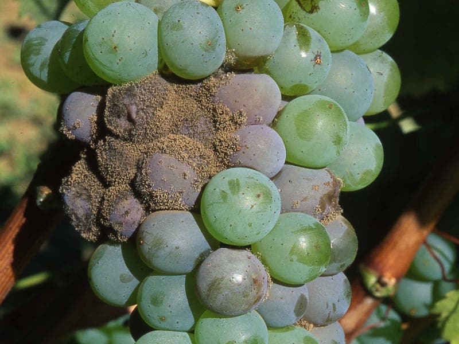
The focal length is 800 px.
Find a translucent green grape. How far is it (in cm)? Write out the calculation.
Location: (295, 249)
Edge pixels: (263, 262), (327, 235)
Size in pixels = √((327 - 263)² + (262 - 235)²) = 69 px
True size ≈ 1.4 cm
Distance = focal length × true size / size in pixels = 800 × 1.4 / 69 = 16.2 cm
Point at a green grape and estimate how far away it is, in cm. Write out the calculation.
Location: (240, 206)
Edge pixels: (202, 220), (278, 191)
Size in pixels = √((278 - 202)² + (220 - 191)²) = 81 px
True size ≈ 1.5 cm
Distance = focal length × true size / size in pixels = 800 × 1.5 / 81 = 14.8 cm
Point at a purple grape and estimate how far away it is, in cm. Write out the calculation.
Location: (82, 199)
Edge pixels: (78, 161), (88, 239)
Size in pixels = √((88 - 78)² + (239 - 161)²) = 79 px
True size ≈ 1.7 cm
Distance = focal length × true size / size in pixels = 800 × 1.7 / 79 = 17.2 cm
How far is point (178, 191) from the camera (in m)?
0.159
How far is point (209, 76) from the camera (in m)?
0.165
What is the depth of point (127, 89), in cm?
16.1
